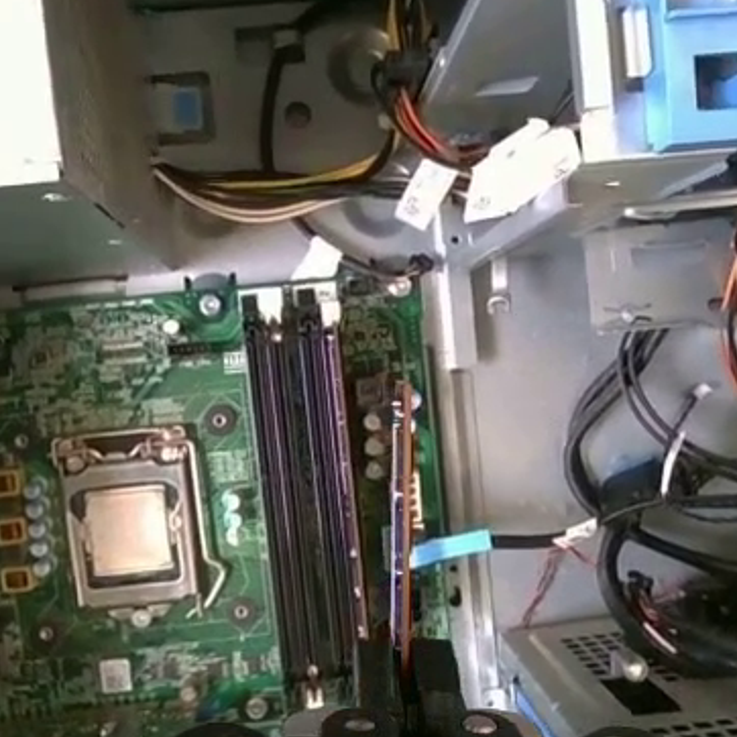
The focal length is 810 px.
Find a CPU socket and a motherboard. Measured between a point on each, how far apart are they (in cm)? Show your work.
CPU socket: pixel (131, 483), depth: about 30.2 cm
Motherboard: pixel (45, 575), depth: about 30.1 cm
Offset in the image plane: about 4.7 cm
Depth offset = 30.2 - 30.1 = 0.1 cm
Straight-line distance = sqrt(offset in the image plane^2 + depth offset^2) = sqrt(4.7^2 + 0.1^2) = 4.7 cm
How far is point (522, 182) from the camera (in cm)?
19.3
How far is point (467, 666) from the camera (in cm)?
33.0
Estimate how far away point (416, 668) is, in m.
0.145
